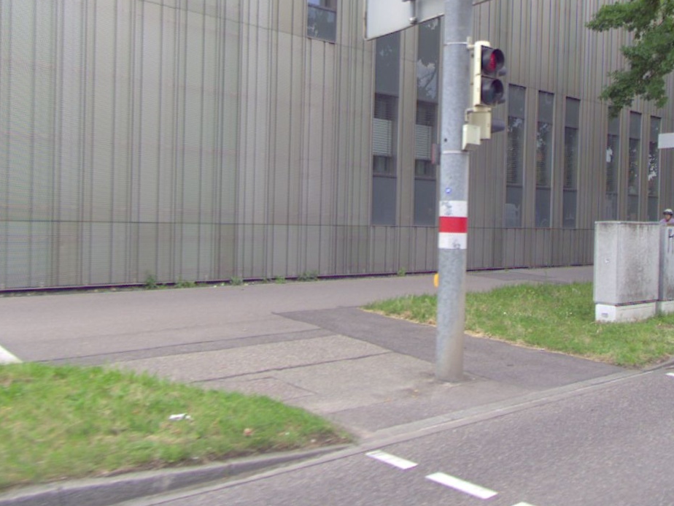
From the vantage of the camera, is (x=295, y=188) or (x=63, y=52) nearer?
(x=63, y=52)

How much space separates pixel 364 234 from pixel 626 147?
11.1 m

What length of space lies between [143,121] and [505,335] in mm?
7214

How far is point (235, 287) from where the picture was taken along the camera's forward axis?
13.1m

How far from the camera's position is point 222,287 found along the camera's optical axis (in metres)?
13.1

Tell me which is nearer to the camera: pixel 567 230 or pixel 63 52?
pixel 63 52

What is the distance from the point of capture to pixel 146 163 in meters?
12.7

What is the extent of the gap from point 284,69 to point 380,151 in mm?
3094

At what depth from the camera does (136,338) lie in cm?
844

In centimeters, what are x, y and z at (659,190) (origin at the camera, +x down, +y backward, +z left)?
(-204, -2396, -1086)

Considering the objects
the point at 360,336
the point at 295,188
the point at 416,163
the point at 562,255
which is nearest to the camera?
the point at 360,336

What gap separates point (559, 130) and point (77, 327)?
601 inches

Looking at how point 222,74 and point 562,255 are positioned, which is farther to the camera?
point 562,255

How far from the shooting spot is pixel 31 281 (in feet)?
38.2

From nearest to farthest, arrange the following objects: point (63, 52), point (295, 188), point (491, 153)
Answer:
point (63, 52) → point (295, 188) → point (491, 153)

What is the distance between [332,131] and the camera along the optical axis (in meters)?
15.2

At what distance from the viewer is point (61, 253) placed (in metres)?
11.9

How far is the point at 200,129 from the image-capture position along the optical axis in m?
13.3

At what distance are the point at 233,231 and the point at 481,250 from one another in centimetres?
723

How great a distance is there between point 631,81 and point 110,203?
11536 millimetres

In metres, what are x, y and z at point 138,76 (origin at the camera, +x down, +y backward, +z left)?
(-2.93, -12.52, 3.41)

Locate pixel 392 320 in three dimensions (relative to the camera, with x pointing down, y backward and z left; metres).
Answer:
(0.90, -10.11, -0.78)

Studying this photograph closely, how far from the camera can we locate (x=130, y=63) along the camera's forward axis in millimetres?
12403
